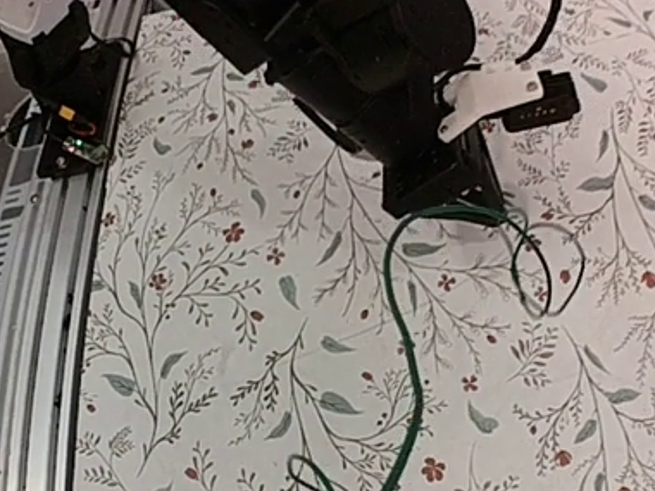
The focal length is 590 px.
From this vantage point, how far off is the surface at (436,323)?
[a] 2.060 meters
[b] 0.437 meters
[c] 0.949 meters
b
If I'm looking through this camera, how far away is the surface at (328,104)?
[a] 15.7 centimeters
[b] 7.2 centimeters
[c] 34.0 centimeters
c
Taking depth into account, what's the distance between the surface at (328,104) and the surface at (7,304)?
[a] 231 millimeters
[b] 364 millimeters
b
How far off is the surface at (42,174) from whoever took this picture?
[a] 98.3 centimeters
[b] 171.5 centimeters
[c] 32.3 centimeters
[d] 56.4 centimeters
d
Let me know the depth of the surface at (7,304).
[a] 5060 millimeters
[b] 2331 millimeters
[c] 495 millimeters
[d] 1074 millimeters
c
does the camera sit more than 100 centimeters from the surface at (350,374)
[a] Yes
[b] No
b
